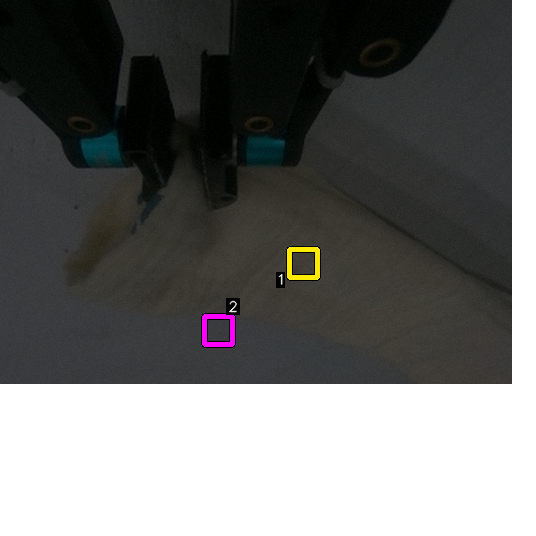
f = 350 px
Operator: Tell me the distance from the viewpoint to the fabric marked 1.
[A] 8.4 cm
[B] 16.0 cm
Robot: [B] 16.0 cm
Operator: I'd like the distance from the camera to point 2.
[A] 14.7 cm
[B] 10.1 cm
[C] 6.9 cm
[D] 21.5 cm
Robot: [D] 21.5 cm
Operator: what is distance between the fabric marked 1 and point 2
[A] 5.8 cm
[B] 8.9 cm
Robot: [B] 8.9 cm
